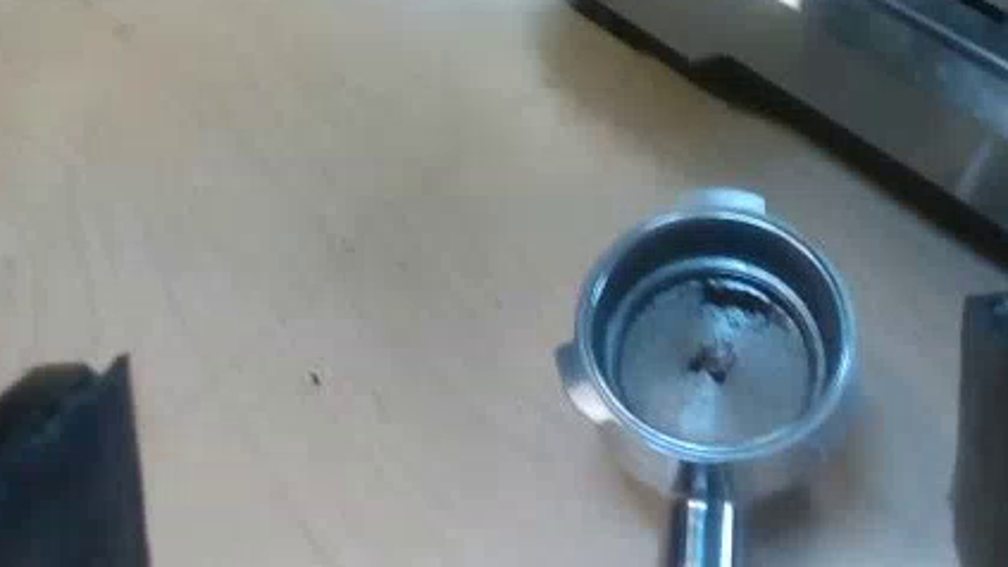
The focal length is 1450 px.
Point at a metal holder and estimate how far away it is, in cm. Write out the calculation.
Pixel: (713, 356)
Edges: (616, 450), (855, 383)
Span in the image = √((855 - 616)² + (450 - 383)²) = 248 px
Real span ≈ 5.2 cm
Depth = focal length · real span / span in the image = 1450 · 5.2 / 248 = 30.4 cm
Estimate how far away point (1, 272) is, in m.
0.418
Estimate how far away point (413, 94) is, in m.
0.451
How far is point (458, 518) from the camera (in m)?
0.357
